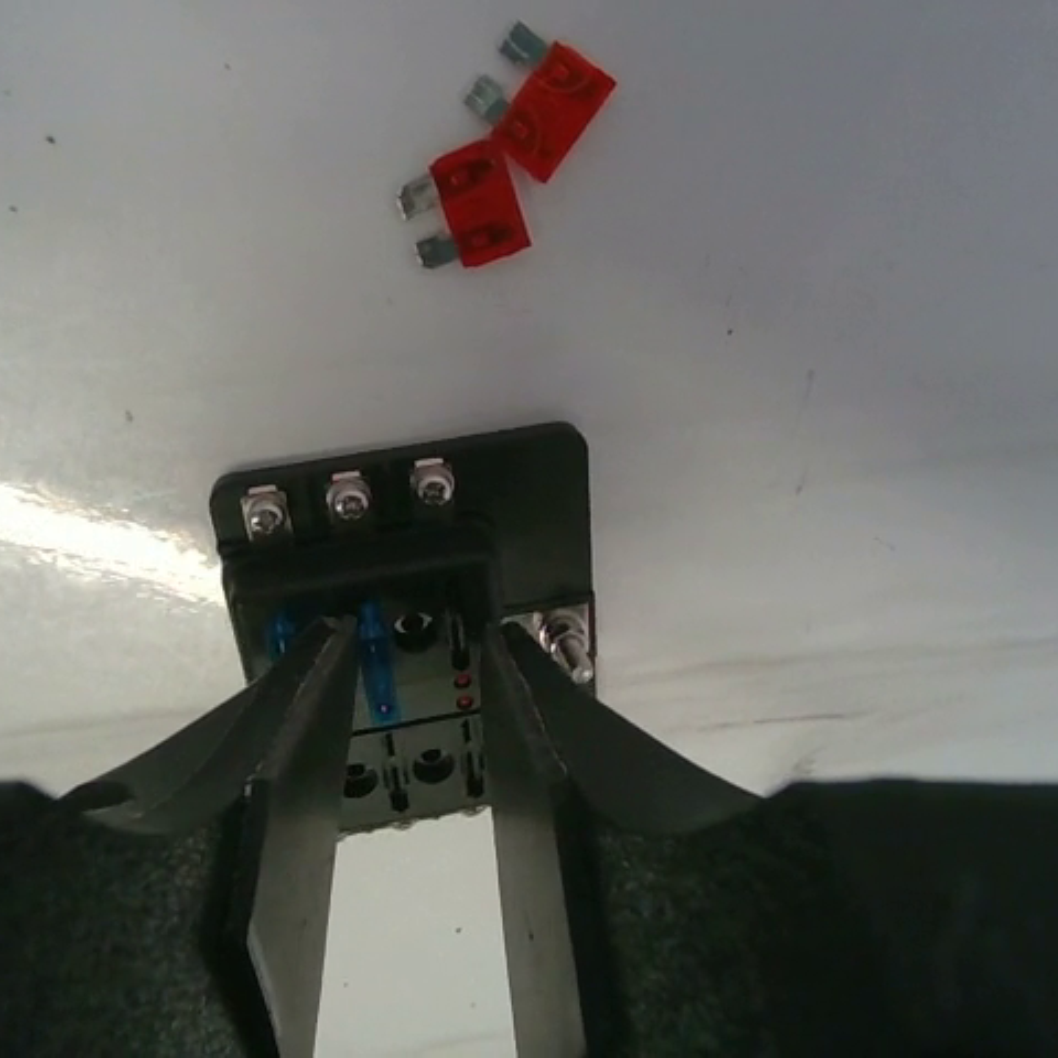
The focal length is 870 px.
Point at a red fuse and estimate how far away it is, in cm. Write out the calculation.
Pixel: (468, 186)
Endpoints: (442, 157), (482, 262)
Size in the image = sqrt((482 - 442)^2 + (262 - 157)^2) = 112 px
Physical size ≈ 1.8 cm
Depth = focal length * physical size / size in the image = 870 * 1.8 / 112 = 14.0 cm
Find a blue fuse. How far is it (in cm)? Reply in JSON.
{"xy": [375, 644], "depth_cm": 15.7}
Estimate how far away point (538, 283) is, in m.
0.153
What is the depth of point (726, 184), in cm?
15.1
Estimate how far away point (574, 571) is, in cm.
17.2
